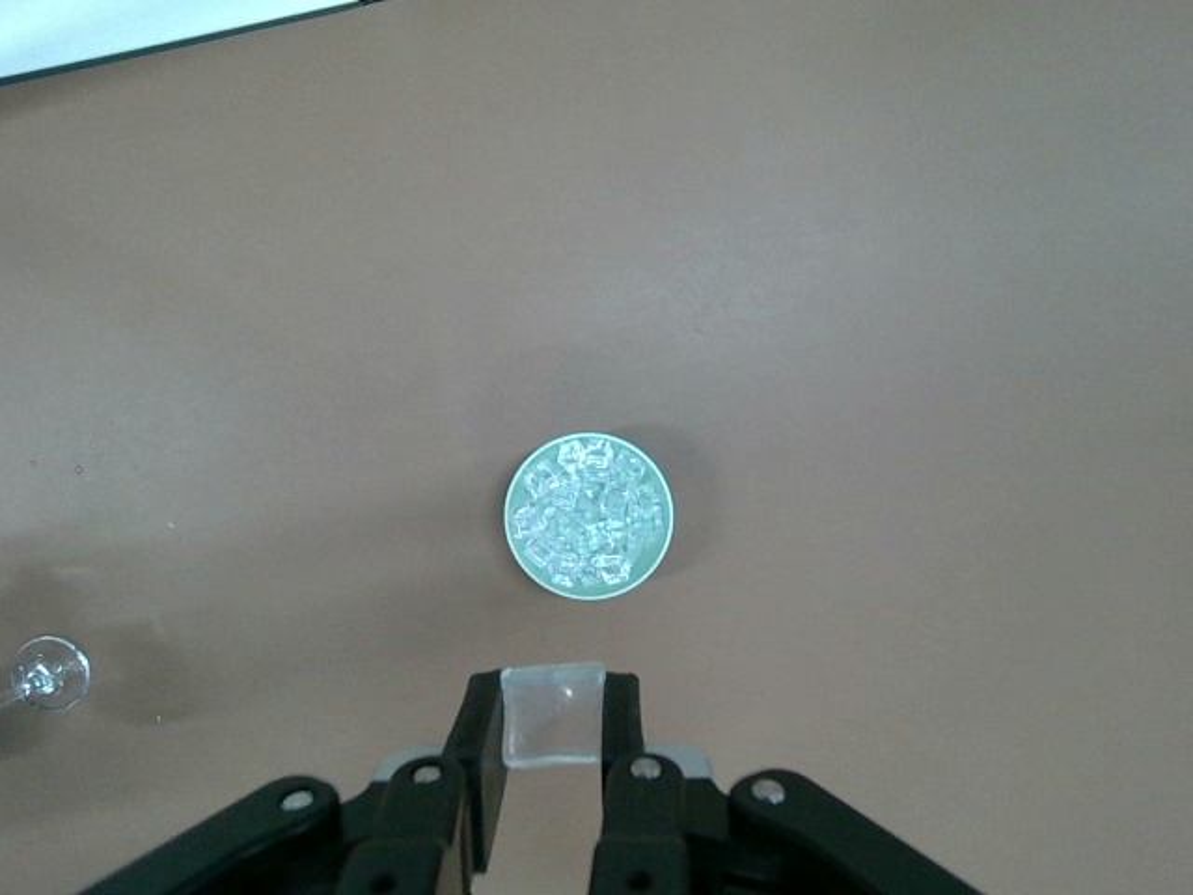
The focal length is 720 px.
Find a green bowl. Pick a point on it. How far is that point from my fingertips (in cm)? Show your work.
Where the fingertips would meet: pixel (553, 713), depth ≈ 16.4 cm
Green bowl: pixel (653, 554), depth ≈ 57.8 cm
Forward = object depth - fingertip depth = 57.8 - 16.4 = 41.4 cm
Right of the fingertips ≈ 5.3 cm
Down from the fingertips ≈ 2.4 cm
Straight-line distance = √(forward² + right² + down²) = √(41.4² + 5.3² + 2.4²) = 41.8 cm
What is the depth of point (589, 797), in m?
0.65
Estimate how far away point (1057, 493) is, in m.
0.61
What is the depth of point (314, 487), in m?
0.63
